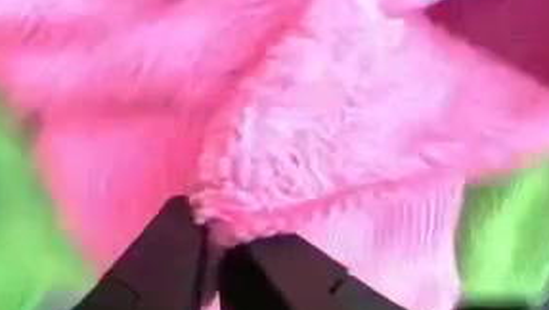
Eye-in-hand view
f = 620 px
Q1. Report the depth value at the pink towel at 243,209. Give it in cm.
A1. 9.8

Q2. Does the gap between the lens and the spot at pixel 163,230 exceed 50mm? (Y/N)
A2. Y.

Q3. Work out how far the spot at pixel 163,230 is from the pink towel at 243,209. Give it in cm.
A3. 1.4

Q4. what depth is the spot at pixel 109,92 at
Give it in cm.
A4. 11.8

